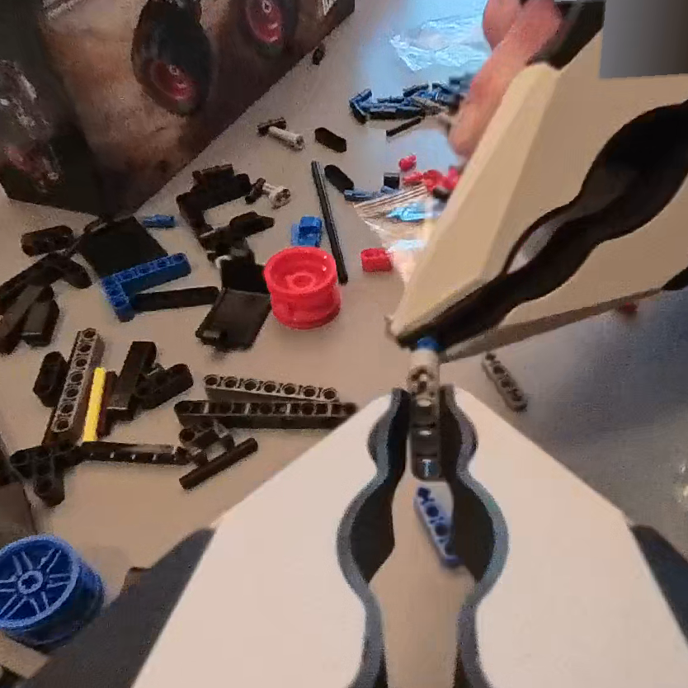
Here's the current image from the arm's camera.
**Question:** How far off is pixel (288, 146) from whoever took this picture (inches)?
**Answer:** 15.9 inches

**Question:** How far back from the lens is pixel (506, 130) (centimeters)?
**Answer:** 14.7 centimeters

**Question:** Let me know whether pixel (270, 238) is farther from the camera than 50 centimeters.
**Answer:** no

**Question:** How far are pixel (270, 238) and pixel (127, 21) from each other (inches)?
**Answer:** 4.2 inches

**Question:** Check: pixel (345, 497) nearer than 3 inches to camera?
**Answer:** no

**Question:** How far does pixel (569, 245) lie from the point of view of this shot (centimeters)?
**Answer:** 16.2 centimeters

